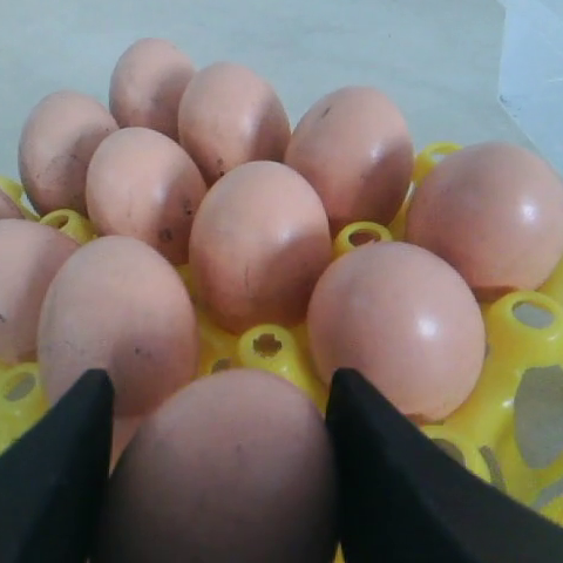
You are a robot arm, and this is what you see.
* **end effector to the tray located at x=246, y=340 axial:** 3.5 cm
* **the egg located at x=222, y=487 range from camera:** 8.9 cm
